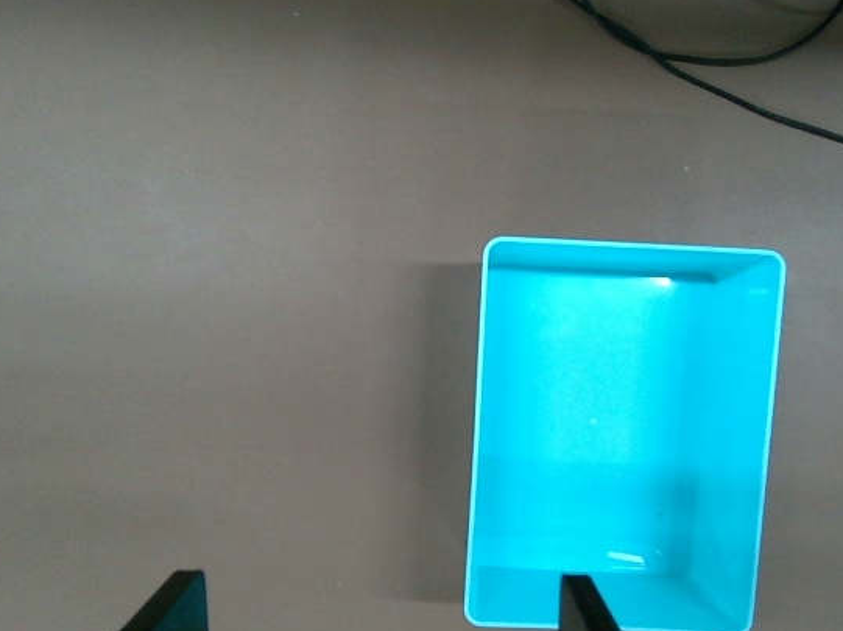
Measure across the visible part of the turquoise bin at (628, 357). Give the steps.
True span ≈ 25.2 cm
Edges: (475, 429), (769, 445)
Apparent span = sqrt((769 - 475)^2 + (445 - 429)^2) = 294 px
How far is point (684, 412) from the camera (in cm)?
58.4
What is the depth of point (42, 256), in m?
0.582
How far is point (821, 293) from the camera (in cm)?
57.5
